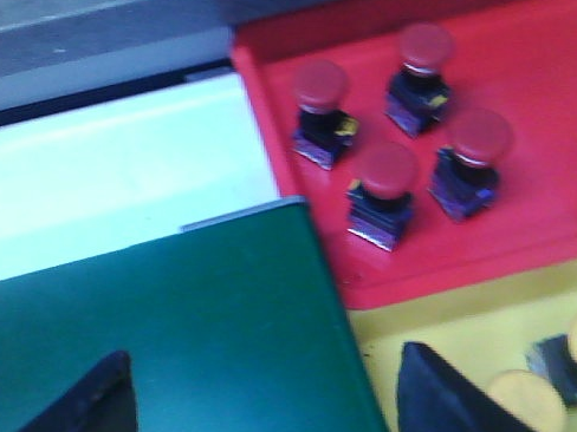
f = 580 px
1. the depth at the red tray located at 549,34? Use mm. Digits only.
476
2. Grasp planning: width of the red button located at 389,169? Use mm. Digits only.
34
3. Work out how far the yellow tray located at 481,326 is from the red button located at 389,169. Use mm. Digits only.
121
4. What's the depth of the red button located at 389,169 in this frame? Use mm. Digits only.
341
